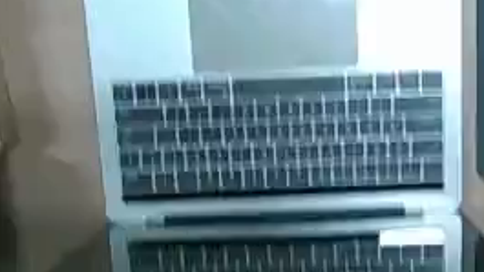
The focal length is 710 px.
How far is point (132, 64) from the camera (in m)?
0.588
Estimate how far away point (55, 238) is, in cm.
62.2
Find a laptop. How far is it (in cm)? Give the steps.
Position in the image: (278, 101)
Endpoints: (98, 136), (461, 118)
Span in the image = sqrt((461 - 98)^2 + (136 - 118)^2) = 363 px
Real span ≈ 30.8 cm
Depth = focal length * real span / span in the image = 710 * 30.8 / 363 = 60.2 cm
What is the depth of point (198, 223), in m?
0.616
